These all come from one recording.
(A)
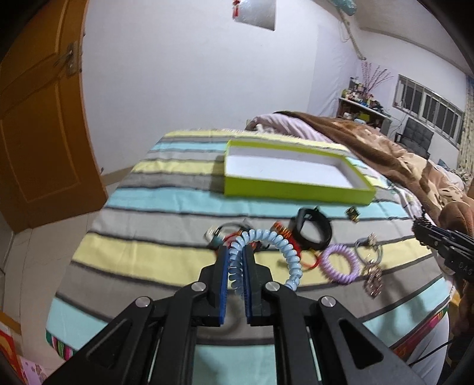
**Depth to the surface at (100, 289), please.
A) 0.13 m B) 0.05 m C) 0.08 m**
A)

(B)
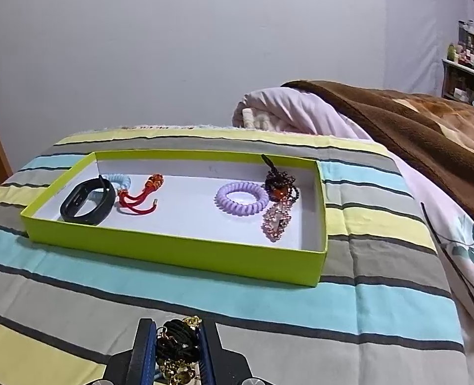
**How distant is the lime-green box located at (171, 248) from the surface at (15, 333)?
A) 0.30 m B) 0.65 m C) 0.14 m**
C)

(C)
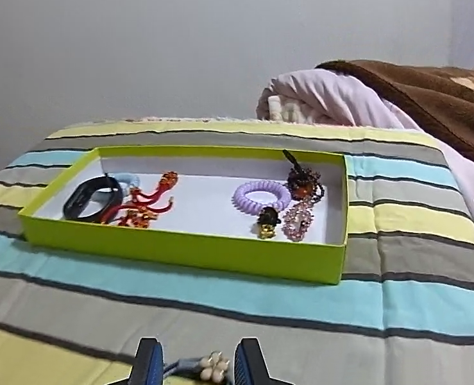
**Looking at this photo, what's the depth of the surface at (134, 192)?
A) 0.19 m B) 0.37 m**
B)

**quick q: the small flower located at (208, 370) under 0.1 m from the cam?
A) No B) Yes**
A)

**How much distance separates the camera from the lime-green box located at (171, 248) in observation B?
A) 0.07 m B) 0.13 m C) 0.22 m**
C)

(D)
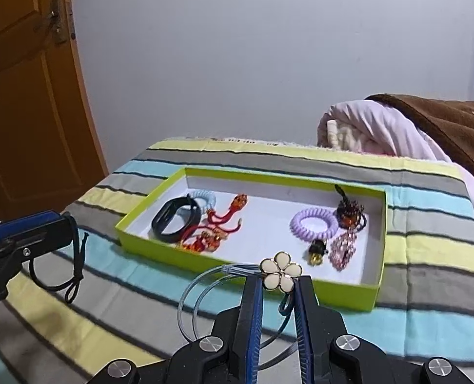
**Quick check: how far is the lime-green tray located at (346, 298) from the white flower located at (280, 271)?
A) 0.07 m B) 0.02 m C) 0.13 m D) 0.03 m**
C)

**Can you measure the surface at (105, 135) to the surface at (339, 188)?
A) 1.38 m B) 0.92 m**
A)

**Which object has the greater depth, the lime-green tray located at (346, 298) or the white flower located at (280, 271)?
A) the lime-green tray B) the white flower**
A)

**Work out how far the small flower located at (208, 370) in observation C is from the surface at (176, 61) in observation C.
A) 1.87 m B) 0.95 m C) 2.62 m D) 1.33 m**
D)

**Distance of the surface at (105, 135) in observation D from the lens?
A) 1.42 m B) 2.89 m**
A)

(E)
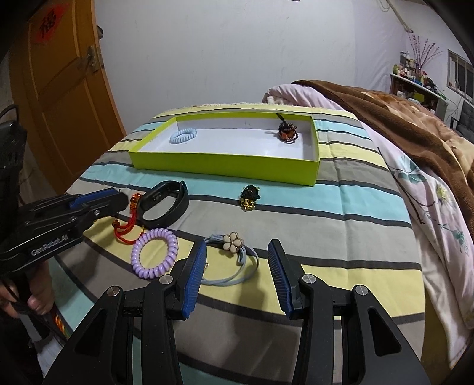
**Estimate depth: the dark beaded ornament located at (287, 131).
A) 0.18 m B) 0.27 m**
B)

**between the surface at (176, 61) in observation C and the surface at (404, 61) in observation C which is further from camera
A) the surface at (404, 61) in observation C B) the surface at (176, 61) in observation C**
A)

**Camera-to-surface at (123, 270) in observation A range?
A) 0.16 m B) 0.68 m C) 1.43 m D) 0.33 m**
A)

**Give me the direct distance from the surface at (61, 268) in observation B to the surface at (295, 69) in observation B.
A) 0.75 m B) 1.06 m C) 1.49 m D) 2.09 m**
C)

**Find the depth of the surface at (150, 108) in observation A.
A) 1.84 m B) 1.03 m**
B)

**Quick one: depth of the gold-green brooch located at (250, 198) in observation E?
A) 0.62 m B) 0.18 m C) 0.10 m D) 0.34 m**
B)

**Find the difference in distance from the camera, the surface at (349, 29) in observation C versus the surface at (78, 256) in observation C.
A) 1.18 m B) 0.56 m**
A)

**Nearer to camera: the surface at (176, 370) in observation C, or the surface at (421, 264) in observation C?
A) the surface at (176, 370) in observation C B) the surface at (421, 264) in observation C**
A)

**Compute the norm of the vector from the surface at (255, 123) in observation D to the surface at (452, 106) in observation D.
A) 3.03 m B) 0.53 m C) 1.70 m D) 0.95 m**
D)

